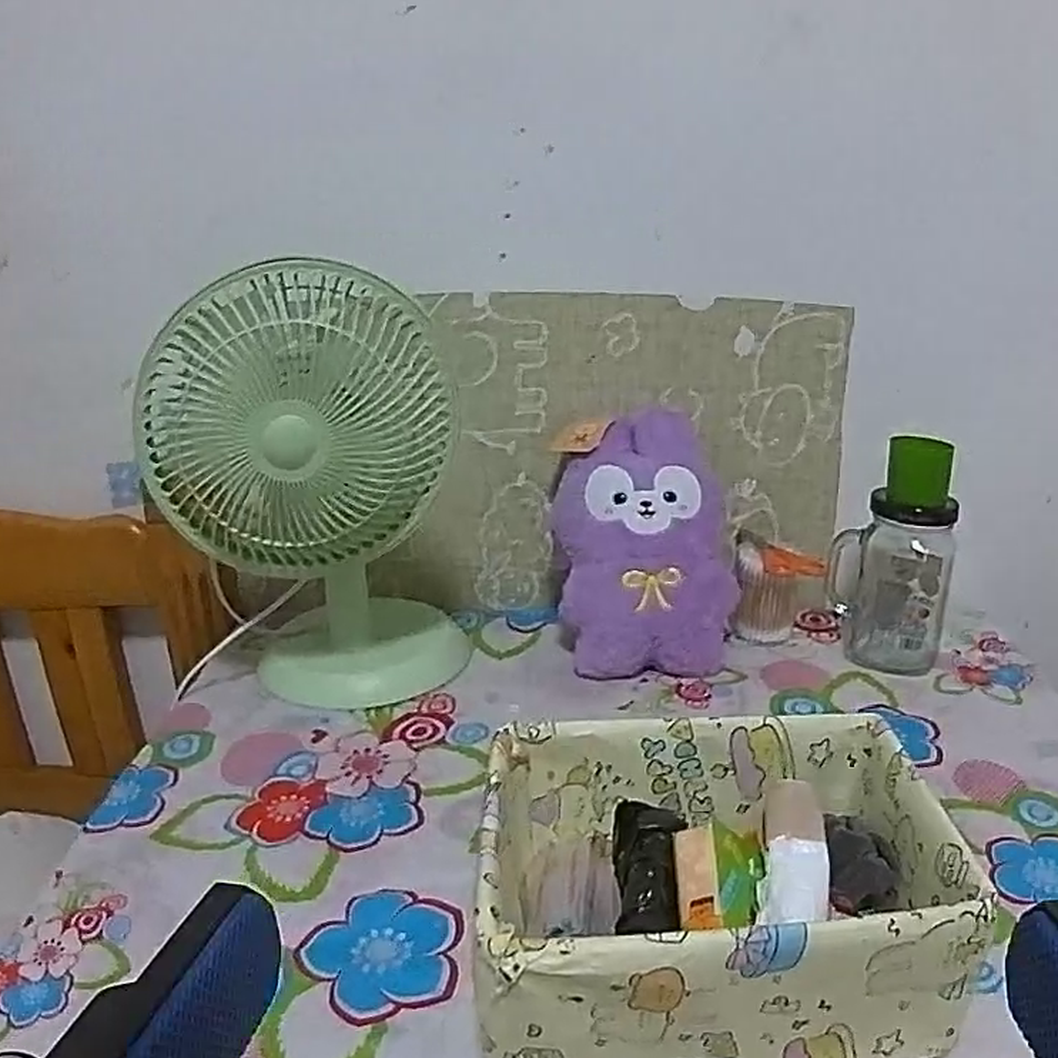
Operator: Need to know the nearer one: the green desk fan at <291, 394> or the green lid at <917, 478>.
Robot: green desk fan
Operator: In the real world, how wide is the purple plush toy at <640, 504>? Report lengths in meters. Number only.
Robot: 0.129
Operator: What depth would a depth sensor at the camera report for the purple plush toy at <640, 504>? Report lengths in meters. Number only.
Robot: 0.675
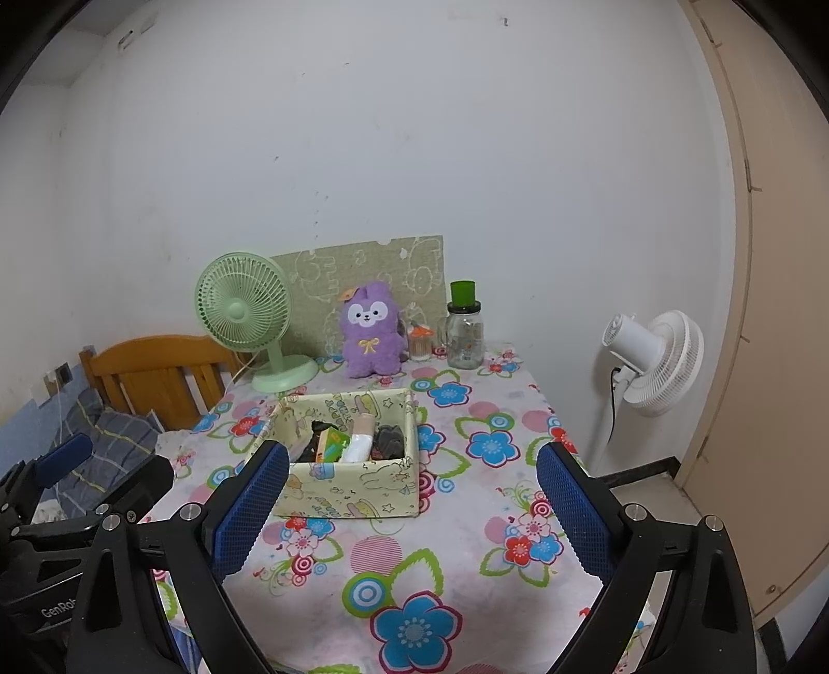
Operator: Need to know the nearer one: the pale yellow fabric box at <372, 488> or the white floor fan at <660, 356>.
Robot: pale yellow fabric box
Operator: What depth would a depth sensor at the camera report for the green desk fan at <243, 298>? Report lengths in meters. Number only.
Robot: 0.548
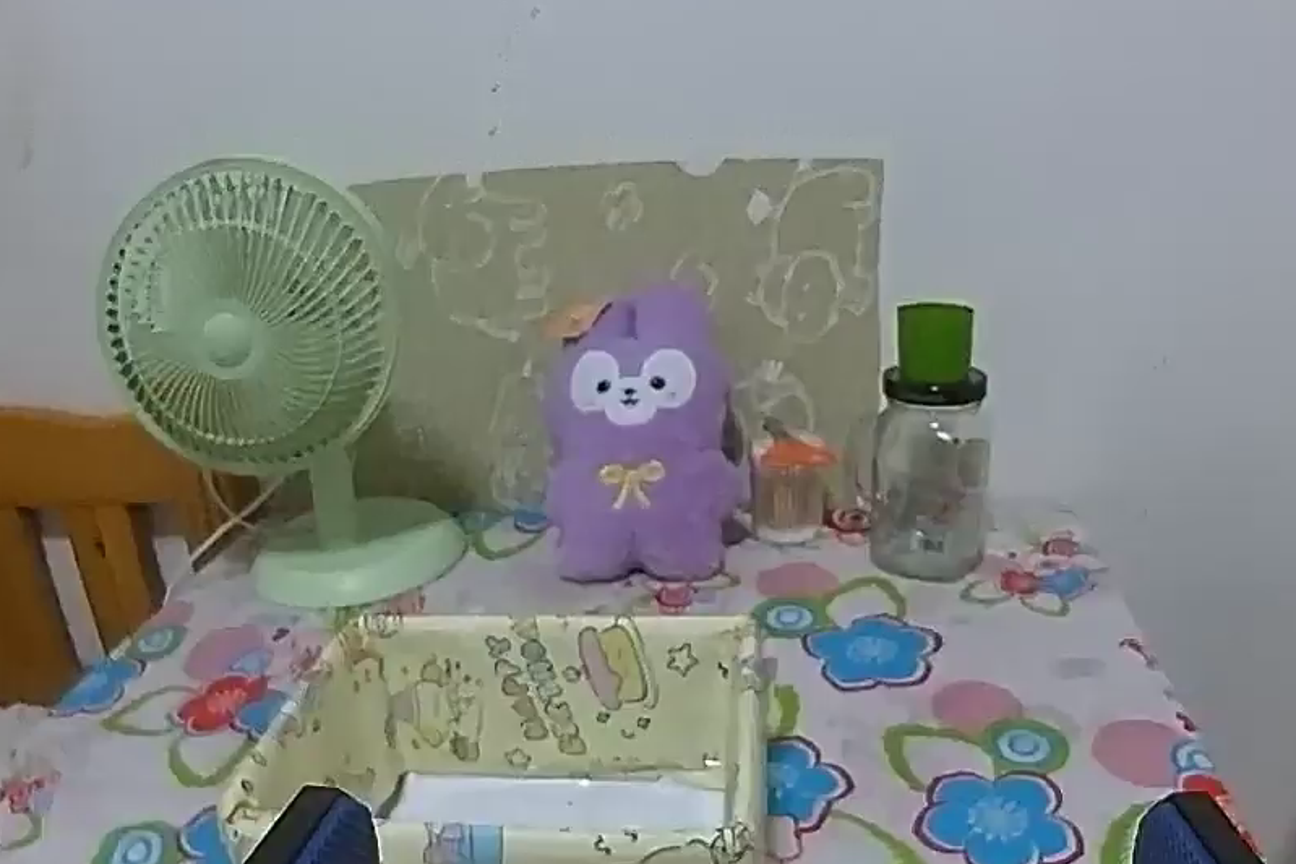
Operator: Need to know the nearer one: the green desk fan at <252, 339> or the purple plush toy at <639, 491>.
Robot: green desk fan
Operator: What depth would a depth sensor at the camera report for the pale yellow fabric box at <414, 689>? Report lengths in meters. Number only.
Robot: 0.458
